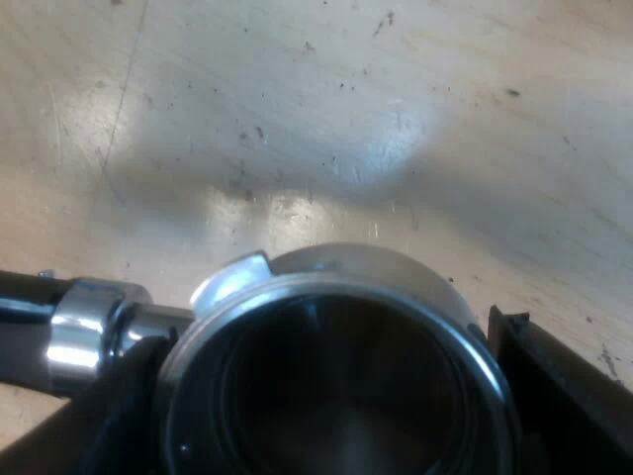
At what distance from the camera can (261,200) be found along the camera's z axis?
0.248 m

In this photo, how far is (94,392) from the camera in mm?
84

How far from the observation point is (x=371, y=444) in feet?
0.422

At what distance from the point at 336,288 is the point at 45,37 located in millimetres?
220

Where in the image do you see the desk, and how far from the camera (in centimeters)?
(296,100), 23.6 centimeters

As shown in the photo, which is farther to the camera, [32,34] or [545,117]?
[32,34]

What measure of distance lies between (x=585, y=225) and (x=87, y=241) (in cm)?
20.7

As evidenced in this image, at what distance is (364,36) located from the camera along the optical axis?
0.225m

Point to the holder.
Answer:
(336, 268)

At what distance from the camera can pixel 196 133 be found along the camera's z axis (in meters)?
0.248

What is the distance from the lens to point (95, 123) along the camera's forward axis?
0.845ft

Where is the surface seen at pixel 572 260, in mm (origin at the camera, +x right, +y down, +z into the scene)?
(92, 5, 226)

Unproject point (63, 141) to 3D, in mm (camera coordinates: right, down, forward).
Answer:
(-113, -46, 263)

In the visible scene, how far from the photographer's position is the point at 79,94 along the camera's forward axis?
25.6 cm

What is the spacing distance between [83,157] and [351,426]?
0.189 metres

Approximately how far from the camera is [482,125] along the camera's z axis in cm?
22.3

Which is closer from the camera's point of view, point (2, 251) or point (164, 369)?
point (164, 369)

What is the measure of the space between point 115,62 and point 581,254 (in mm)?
198
